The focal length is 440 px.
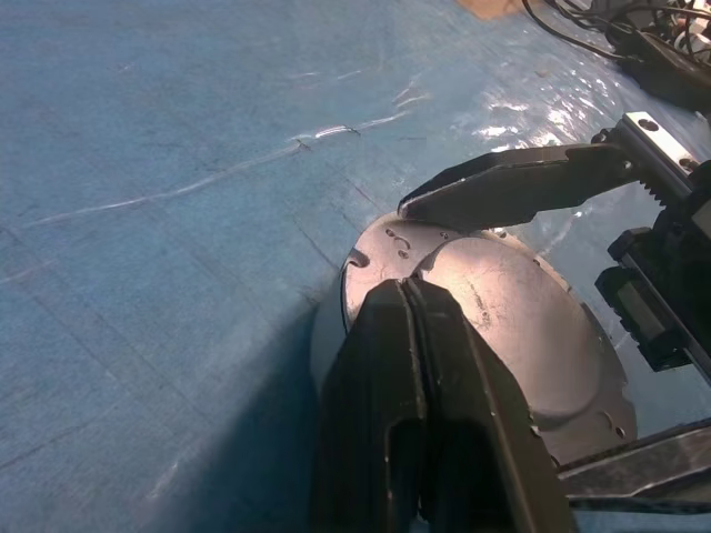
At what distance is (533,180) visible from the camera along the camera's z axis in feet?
0.438

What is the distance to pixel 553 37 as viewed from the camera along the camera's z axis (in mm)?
552

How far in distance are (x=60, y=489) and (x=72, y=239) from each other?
6.6 cm

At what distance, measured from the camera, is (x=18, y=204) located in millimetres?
120

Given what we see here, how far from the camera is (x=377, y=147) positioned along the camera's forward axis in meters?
0.221

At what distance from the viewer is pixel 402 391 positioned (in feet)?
0.204

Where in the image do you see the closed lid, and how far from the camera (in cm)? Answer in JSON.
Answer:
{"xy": [507, 332], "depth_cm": 11.7}

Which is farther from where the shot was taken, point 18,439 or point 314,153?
point 314,153

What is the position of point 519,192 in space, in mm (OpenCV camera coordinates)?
(51, -24, 135)

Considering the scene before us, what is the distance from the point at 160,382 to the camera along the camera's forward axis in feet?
0.357

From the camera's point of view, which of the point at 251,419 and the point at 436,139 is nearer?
the point at 251,419

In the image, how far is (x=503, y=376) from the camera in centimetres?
6.8

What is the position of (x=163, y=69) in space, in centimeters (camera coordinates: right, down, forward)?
(-8.2, -8.6, 18.4)

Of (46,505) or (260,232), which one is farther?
(260,232)

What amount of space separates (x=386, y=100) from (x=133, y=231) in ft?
0.573

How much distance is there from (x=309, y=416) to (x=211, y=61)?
171mm

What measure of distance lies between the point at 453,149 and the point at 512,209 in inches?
5.08

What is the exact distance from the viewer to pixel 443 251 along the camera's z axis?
12.9 cm
